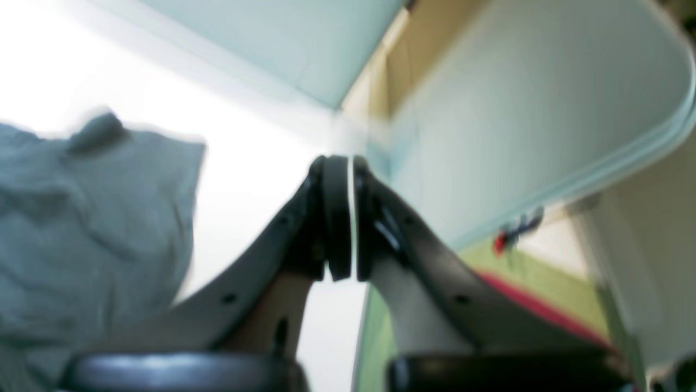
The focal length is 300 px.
**between the spot at 643,40 and the spot at 547,109 which is further from camera
Return JSON.**
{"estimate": "spot at 547,109"}

**Which of the spot at 520,279 and the spot at 629,116 is at the front, depth-wise? Return JSON.**
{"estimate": "spot at 629,116"}

**How far are the spot at 25,104 and the spot at 547,109 from each other in millimeters? Return JSON.**
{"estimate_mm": 645}

**So how far away from us is the spot at 13,164 in this picture in millimeters? Return JSON.**
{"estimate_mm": 334}

**Measure how far the spot at 13,164 and the spot at 629,116 are from each other. [millimeters] Return JSON.**
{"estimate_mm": 648}

**Estimate how far from the lens the spot at 677,209 is. [millimeters] Return JSON.**
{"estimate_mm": 913}

